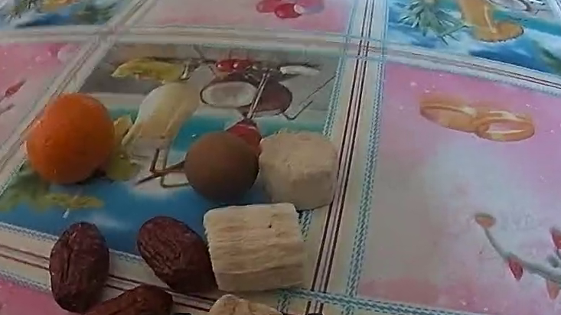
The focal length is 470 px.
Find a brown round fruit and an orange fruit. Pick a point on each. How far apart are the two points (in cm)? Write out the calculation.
Brown round fruit: at (220, 166), depth ≈ 14.9 cm
Orange fruit: at (71, 141), depth ≈ 15.3 cm
Gap across the image ≈ 5.3 cm
Depth gap = 15.3 - 14.9 = 0.4 cm
Straight-line distance = sqrt(gap across the image^2 + depth gap^2) = sqrt(5.3^2 + 0.4^2) = 5.3 cm
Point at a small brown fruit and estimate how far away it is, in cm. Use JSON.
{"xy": [80, 252], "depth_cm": 13.5}
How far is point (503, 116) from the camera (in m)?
0.180
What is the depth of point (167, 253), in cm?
13.3
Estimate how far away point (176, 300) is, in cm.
13.6
